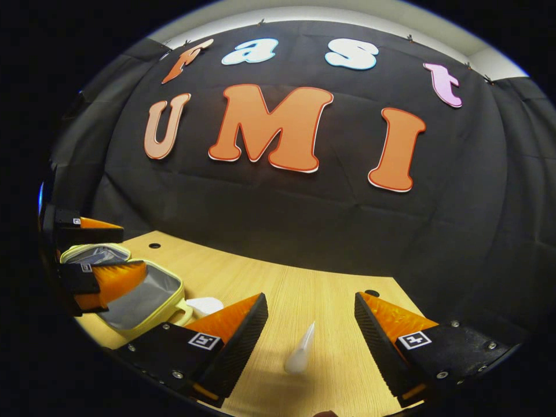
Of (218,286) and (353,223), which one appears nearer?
(218,286)

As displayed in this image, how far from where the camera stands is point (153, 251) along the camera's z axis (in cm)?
56.9

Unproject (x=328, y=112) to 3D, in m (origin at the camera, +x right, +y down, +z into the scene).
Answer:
(0.133, -0.323, 0.460)

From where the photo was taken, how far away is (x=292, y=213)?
0.562 meters

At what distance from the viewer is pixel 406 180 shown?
1.511 feet

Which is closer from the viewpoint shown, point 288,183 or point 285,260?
point 288,183

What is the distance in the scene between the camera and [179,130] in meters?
0.560

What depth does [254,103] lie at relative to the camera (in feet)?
1.608

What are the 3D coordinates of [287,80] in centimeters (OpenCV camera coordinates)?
(0.7, -46.8, 46.2)

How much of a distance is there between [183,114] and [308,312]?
836 mm

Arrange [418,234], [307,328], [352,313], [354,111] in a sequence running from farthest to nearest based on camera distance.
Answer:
[418,234]
[354,111]
[352,313]
[307,328]

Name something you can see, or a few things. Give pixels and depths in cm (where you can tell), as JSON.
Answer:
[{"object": "yellow suitcase", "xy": [133, 292]}, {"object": "desk", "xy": [295, 289], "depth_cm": 49.7}, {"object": "tube", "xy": [301, 350]}]

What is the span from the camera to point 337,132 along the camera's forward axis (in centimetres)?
46.9

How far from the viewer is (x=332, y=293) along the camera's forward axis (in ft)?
1.591

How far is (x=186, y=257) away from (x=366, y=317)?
0.638 meters

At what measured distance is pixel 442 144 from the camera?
40.4cm

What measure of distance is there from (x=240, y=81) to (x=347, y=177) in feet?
1.722

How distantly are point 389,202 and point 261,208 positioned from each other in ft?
1.311
